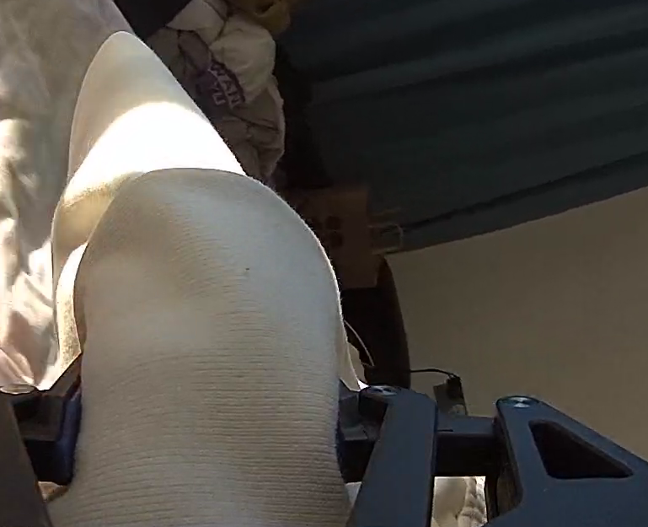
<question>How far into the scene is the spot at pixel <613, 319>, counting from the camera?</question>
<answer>1.87 m.</answer>
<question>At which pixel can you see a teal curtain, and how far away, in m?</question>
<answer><575, 4>, 1.66 m</answer>
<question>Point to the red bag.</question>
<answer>No red bag visible.</answer>
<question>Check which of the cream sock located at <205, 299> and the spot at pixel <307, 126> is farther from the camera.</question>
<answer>The spot at pixel <307, 126>.</answer>
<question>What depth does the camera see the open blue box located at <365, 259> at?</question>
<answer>Not in view.</answer>
